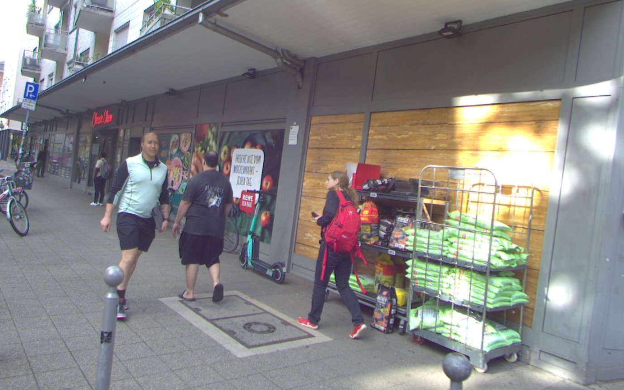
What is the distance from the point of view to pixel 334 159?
6.71m

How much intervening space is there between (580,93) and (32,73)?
3107 cm

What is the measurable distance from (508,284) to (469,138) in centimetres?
174

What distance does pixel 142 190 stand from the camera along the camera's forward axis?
4384 mm

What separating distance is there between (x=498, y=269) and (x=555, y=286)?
0.78 m

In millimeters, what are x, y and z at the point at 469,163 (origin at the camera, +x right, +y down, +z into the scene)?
(1733, -338, 5157)

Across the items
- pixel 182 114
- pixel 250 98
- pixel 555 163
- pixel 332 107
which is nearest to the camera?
pixel 555 163

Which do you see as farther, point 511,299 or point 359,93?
point 359,93

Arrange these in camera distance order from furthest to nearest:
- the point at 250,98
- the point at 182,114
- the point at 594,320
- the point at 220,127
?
the point at 182,114, the point at 220,127, the point at 250,98, the point at 594,320

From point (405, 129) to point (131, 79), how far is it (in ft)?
26.0

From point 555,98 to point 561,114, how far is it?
0.16 meters

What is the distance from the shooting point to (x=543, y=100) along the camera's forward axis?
4592 millimetres

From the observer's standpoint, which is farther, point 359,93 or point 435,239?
point 359,93

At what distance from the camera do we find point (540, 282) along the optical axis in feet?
14.9

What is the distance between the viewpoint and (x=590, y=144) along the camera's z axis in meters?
4.29

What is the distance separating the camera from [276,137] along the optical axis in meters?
7.81

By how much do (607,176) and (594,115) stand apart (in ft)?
1.81

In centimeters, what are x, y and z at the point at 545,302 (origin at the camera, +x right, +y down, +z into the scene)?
(217, 97, 445)

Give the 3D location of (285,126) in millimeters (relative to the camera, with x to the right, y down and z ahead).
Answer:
(-465, -1114, 7553)

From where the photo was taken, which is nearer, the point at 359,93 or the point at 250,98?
the point at 359,93

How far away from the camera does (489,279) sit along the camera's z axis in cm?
404

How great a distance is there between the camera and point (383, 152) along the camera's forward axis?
20.0 ft

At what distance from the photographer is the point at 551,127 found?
4559 millimetres
